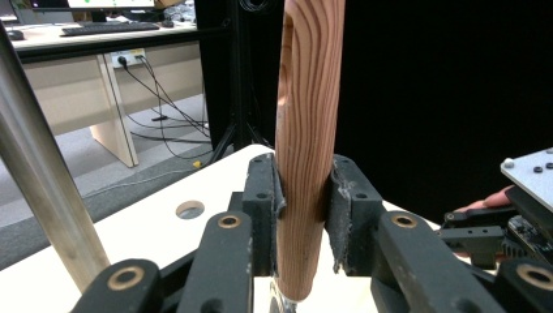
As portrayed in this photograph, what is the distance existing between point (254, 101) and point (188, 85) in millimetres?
859

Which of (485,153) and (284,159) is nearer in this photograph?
(284,159)

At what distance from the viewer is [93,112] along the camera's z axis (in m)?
1.945

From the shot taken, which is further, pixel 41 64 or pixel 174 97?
pixel 174 97

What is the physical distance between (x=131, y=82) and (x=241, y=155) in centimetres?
173.4

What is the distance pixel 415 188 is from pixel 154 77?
184.6cm

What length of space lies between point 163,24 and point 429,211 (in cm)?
209.6

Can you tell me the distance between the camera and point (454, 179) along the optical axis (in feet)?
3.263

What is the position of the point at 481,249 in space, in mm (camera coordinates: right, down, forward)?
(168, 76, 230)

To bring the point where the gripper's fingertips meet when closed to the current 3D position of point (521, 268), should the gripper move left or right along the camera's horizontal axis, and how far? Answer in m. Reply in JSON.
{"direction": "right", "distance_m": 0.040}

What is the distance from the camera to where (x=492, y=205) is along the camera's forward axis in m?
0.230

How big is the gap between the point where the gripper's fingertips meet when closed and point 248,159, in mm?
516

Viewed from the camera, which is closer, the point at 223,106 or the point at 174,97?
the point at 223,106

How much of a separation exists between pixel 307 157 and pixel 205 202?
1.461ft

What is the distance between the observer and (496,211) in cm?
22.6

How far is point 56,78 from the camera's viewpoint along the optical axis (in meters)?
1.722

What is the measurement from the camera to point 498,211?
0.739ft

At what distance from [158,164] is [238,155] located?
198.4 cm

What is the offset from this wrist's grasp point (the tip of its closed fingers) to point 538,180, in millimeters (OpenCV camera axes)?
(156, 8, 64)

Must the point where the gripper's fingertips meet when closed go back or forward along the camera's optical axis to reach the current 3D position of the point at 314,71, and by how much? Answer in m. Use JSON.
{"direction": "back", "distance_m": 0.036}

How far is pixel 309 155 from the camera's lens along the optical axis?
87 millimetres

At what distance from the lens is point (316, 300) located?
0.353 metres

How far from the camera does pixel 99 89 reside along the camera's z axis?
190.5 cm

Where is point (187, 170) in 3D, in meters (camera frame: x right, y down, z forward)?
(-0.734, 0.110, 2.321)

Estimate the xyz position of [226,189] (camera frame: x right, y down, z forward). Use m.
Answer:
(-0.095, 0.062, 0.534)

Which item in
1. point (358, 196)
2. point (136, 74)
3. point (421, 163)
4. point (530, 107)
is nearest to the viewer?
point (358, 196)

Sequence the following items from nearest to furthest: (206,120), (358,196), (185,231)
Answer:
1. (358,196)
2. (185,231)
3. (206,120)
